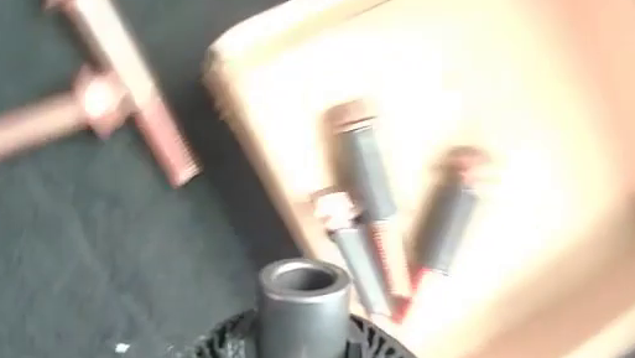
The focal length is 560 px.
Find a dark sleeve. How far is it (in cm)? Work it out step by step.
Position in the image: (302, 348)
Edge pixels: (257, 353), (345, 355)
Size in the image = √((345 − 257)² + (355 − 353)²) = 88 px
Physical size ≈ 1.9 cm
Depth = focal length × physical size / size in the image = 560 × 1.9 / 88 = 12.1 cm
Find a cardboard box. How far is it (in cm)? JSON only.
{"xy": [509, 89], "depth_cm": 24.6}
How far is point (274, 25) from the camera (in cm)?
16.8
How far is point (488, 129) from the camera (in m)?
0.246
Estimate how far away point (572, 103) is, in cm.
25.6
